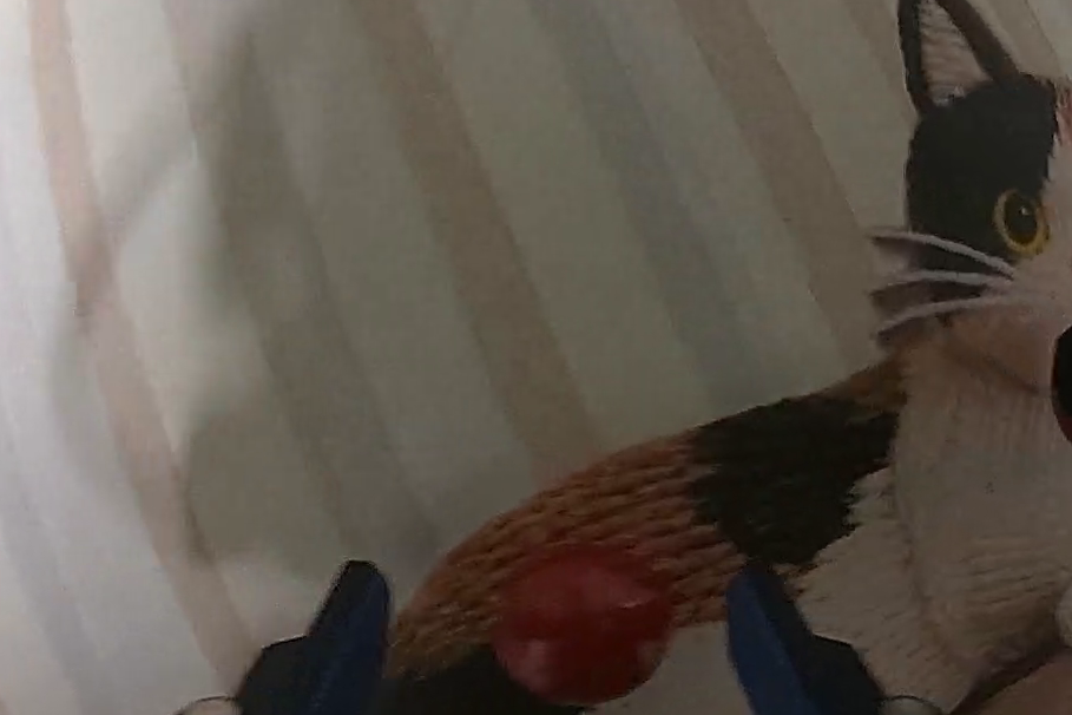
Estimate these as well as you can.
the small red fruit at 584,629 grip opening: 1.1 inches.
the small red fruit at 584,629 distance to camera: 4.4 inches.
